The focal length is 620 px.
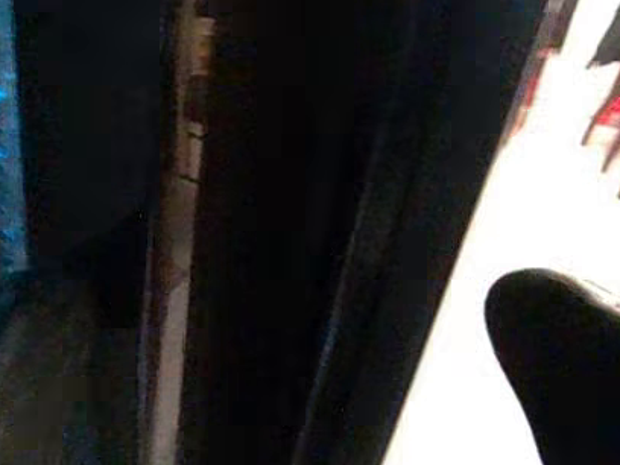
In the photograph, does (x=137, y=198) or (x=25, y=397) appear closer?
(x=25, y=397)

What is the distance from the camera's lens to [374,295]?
0.106 meters

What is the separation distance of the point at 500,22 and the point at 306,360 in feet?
0.214

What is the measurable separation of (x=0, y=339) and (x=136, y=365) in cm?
3.9

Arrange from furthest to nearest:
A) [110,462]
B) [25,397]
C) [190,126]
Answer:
[110,462], [190,126], [25,397]

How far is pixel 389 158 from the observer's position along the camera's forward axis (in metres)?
0.094

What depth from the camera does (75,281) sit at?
8.5cm

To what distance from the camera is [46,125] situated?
82mm

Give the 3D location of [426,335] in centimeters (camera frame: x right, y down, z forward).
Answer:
(2.0, 1.8, 11.1)

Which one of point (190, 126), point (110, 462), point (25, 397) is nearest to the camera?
point (25, 397)

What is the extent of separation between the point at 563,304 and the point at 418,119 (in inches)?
1.28

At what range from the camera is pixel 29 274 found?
81mm

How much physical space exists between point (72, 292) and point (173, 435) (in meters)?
0.047

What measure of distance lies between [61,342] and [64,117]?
1.21 inches

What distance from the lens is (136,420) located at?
0.357ft

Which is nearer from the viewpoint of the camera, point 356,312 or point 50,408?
point 50,408

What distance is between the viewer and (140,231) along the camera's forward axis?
0.092 m

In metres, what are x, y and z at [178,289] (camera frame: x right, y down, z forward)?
(-0.022, 0.010, 0.102)

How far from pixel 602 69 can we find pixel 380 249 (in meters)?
0.068

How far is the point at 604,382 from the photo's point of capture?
0.078 m

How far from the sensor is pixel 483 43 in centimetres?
8.5

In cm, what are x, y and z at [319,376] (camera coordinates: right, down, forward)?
(0.2, 2.7, 11.3)
